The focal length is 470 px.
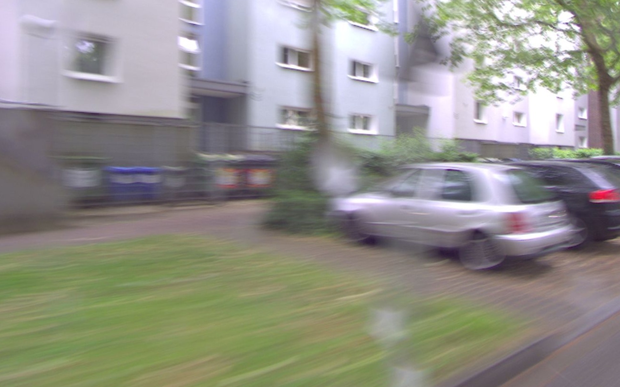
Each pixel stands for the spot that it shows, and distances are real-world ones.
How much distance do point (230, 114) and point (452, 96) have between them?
13684mm

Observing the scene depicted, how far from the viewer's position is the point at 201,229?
8.79 metres

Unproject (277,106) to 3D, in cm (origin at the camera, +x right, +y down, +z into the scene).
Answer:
(-147, -378, 2096)

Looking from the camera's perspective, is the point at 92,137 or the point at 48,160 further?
the point at 92,137

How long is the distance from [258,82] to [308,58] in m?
10.8

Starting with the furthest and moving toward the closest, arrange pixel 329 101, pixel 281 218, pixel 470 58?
pixel 470 58 → pixel 329 101 → pixel 281 218

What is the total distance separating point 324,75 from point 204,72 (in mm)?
12533

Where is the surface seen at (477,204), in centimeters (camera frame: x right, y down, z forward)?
(224, 14, 625)

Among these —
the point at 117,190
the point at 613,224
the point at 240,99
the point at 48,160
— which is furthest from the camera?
the point at 240,99

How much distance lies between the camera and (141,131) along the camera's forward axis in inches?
558

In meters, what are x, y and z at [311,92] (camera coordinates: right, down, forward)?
(0.03, -2.04, 9.69)

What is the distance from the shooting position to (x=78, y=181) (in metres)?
12.3

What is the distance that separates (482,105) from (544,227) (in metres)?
26.0

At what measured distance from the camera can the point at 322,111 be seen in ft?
29.8

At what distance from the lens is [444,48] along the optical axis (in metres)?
3.59

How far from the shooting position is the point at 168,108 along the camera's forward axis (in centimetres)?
1622

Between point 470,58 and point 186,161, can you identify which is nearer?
point 186,161

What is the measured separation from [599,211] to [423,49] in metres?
5.26

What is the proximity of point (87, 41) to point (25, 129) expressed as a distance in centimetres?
593

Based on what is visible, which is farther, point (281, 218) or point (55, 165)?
point (55, 165)

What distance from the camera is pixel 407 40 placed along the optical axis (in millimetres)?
3583

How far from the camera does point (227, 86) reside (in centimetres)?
1939

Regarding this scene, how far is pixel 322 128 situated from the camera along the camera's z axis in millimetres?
9616
